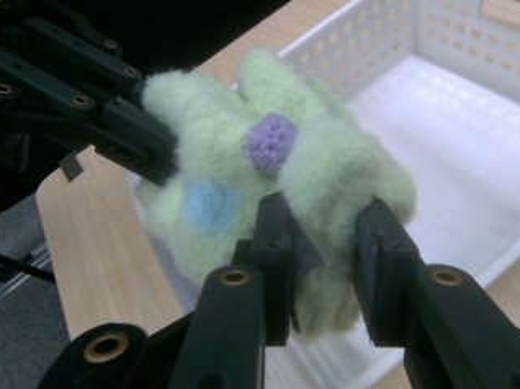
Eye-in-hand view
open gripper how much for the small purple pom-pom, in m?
0.011 m
